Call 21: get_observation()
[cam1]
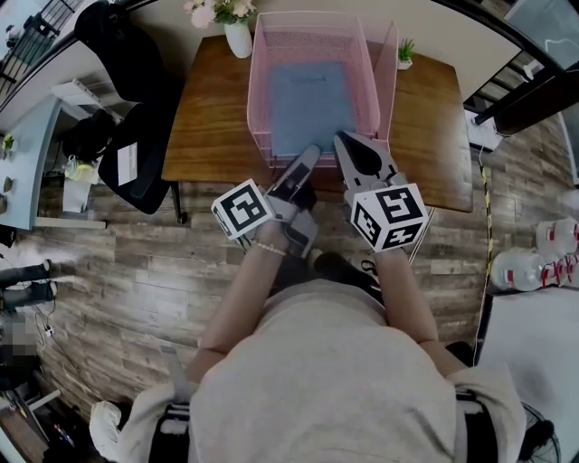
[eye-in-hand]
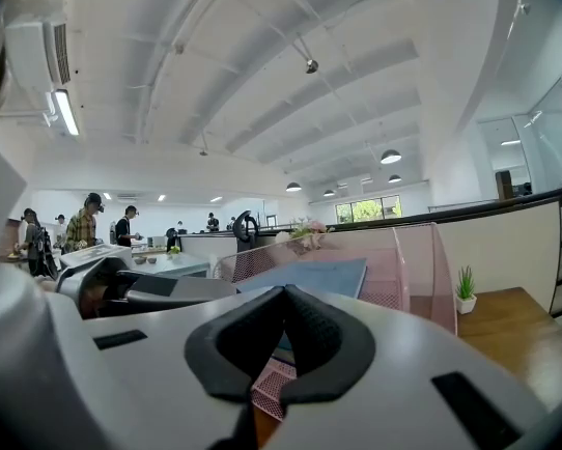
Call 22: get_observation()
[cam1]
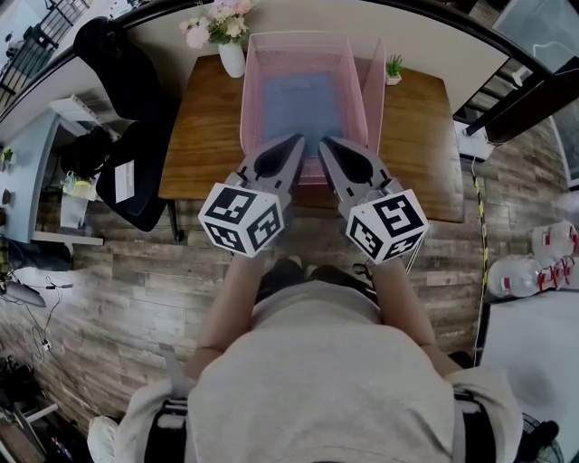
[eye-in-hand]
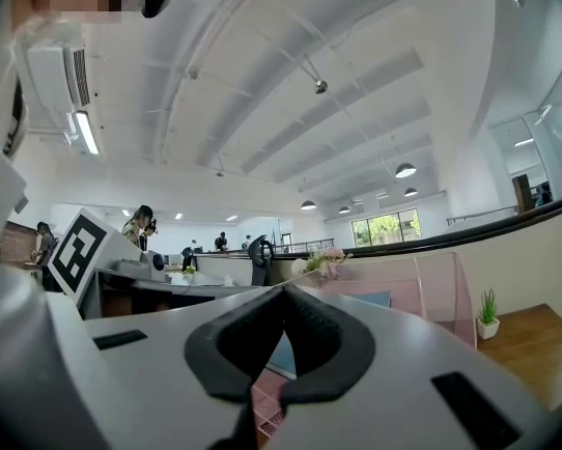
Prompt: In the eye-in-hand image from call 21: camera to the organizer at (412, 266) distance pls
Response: 1.5 ft

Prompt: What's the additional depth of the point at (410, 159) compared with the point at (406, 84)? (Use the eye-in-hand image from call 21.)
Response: 7.5 ft

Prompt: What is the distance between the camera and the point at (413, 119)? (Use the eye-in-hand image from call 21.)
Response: 9.1 ft

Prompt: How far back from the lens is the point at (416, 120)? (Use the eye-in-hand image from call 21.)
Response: 9.1 ft

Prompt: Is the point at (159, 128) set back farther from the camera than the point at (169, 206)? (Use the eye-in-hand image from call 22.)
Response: no

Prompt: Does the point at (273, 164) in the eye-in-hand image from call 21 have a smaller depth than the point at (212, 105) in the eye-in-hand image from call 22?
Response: no

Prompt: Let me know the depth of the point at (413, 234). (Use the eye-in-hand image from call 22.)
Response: 14.7 ft

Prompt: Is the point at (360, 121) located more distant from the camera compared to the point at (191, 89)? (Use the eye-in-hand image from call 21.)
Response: yes

